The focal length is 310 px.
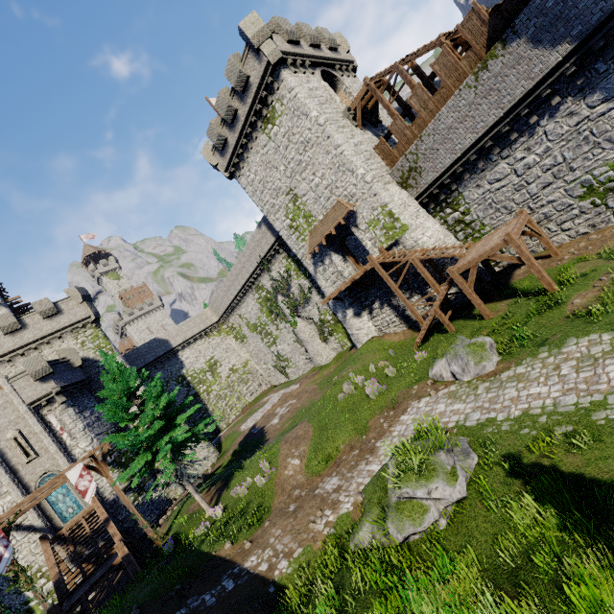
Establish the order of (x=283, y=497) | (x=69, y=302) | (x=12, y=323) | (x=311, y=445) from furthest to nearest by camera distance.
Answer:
(x=69, y=302) > (x=12, y=323) > (x=311, y=445) > (x=283, y=497)

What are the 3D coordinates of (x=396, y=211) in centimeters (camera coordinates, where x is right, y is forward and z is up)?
(587, 2009, 625)

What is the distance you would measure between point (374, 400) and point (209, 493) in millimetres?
13287

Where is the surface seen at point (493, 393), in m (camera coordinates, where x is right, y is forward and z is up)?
(6.51, 10.70, -3.03)

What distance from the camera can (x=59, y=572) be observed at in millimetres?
17453

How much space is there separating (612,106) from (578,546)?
1656cm

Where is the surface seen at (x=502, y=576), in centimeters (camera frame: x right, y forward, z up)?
(358, 563, -494)

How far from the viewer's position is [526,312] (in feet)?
45.3

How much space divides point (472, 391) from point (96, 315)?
35234mm

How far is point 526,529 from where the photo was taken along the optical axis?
19.6 ft

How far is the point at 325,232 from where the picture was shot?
23359 mm

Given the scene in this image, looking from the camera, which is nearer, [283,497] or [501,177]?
[283,497]

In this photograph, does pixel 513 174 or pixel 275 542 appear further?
pixel 513 174

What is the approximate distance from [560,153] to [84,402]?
37.7 metres

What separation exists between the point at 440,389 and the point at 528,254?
6.90 metres

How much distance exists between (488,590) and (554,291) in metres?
11.8

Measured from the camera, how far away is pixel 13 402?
23.8 meters

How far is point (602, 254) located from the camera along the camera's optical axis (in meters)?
13.5

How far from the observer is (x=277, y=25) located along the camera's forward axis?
68.5 feet

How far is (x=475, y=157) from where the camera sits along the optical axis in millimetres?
17141

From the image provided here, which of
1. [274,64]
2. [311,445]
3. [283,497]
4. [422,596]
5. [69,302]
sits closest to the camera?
[422,596]

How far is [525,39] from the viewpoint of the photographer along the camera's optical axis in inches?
516

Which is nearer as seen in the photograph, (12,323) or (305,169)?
(305,169)
